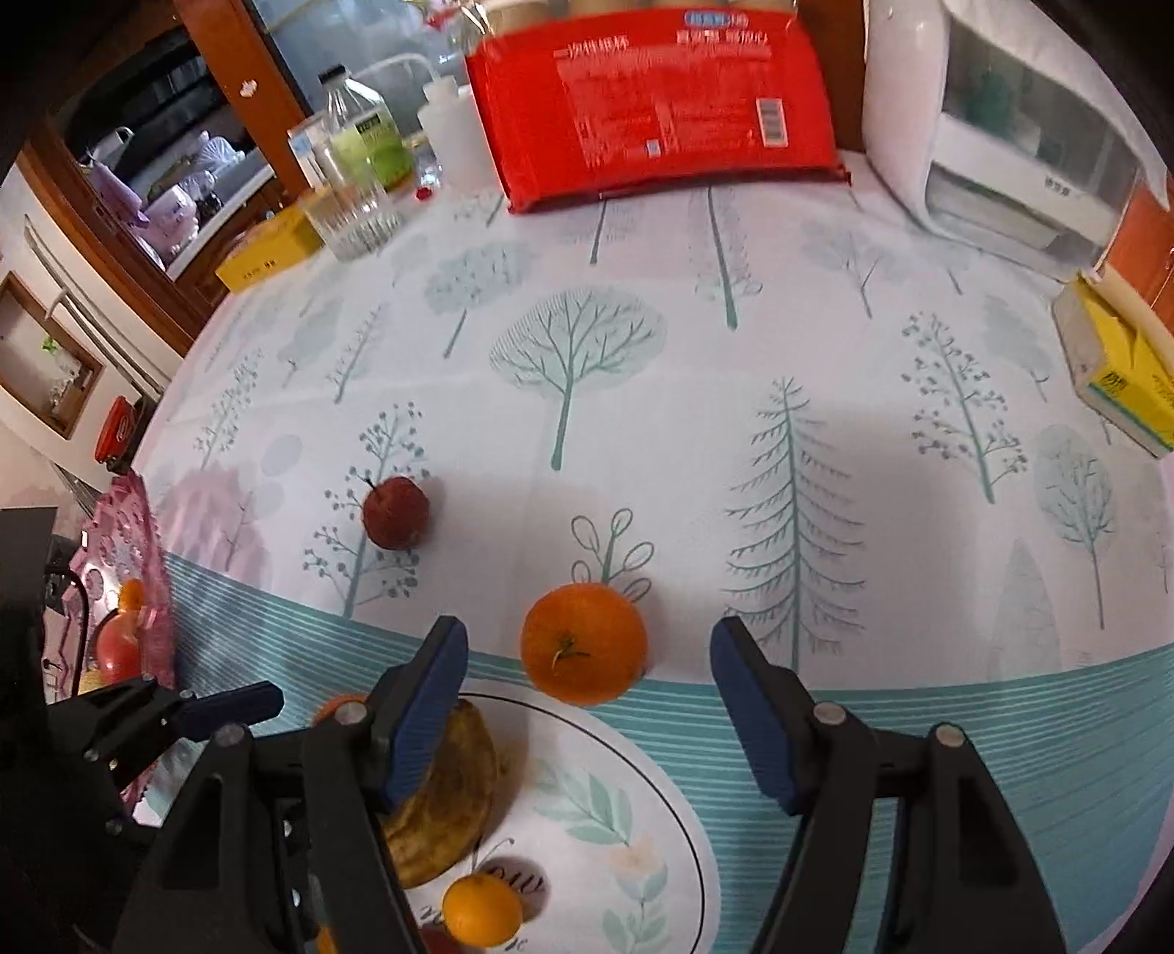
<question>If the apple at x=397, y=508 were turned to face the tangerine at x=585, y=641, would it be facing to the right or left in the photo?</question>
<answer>right</answer>
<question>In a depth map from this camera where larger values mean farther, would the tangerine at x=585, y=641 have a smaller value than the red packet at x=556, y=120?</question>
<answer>yes</answer>
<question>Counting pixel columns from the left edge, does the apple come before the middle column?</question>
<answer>yes</answer>
